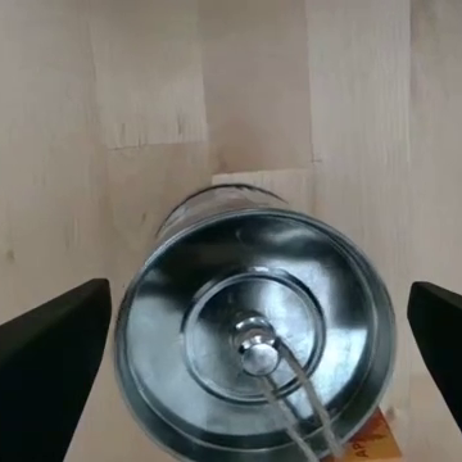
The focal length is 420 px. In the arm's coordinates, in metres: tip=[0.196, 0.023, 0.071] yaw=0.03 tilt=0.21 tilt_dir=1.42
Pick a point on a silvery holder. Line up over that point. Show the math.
Silvery holder: pixel (253, 336)
Going straight down, the gripper lands at: (266, 302)
Offset right in the picture ~ -0.004 m
Offset up in the picture ~ -0.008 m
Picture right, in the arm's axes = (cos(yaw), sin(yaw)) = (cos(0.03), sin(0.03)) = (1.000, 0.030)
Picture up, in the arm's axes = (-sin(yaw), cos(yaw)) = (-0.030, 1.000)
Move = offset right * picture right + offset up * picture up = -0.004 * (1.000, 0.030) + (-0.008) * (-0.030, 1.000) = (-0.004, -0.008) m
Target = tip + move = (0.196, 0.023) + (-0.004, -0.008) = (0.192, 0.015) m
Distance to move = sqrt((-0.004)**2 + (-0.008)**2) = 0.009 m
Lined up already (within 0.02 m)? 0.009 < 0.02, so yes
